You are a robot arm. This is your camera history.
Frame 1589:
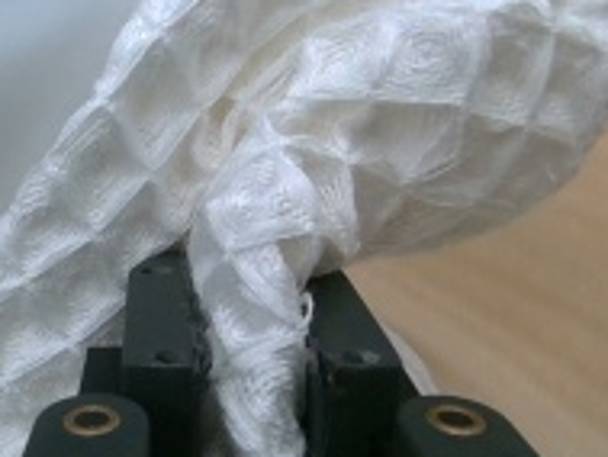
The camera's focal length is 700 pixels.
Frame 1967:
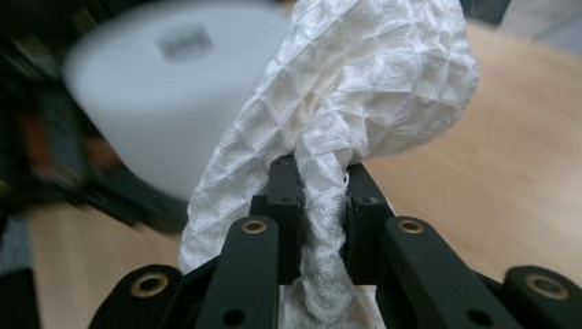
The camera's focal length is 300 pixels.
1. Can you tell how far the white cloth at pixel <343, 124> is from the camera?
I'd say 0.086 m.
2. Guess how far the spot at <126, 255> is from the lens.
Roughly 0.208 m.
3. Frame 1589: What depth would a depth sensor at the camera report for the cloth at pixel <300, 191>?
That's 0.088 m.
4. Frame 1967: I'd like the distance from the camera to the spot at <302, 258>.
Roughly 0.083 m.
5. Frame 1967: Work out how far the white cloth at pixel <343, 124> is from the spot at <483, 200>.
~0.190 m
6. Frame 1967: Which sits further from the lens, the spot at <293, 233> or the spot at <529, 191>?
It's the spot at <529, 191>.
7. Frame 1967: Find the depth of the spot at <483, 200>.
Around 0.220 m.
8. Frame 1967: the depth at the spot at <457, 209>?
It's about 0.217 m away.
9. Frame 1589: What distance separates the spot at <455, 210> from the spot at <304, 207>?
It's about 0.026 m.
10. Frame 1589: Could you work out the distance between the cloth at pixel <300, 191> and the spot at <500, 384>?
They're about 0.128 m apart.
